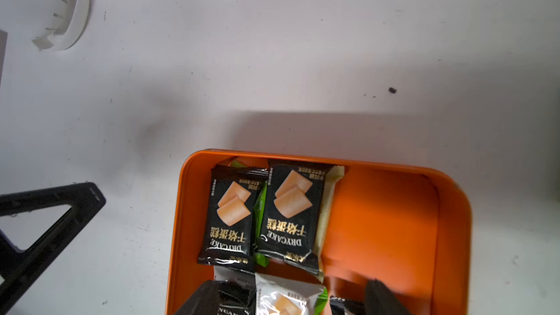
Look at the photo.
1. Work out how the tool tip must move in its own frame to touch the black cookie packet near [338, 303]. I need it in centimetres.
right: 3.5, down: 6.7, forward: 4.0
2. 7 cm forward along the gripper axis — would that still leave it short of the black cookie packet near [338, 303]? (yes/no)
No.
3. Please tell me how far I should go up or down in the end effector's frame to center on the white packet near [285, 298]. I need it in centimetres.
down: 6.2
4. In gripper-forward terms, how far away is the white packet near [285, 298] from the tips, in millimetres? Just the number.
40
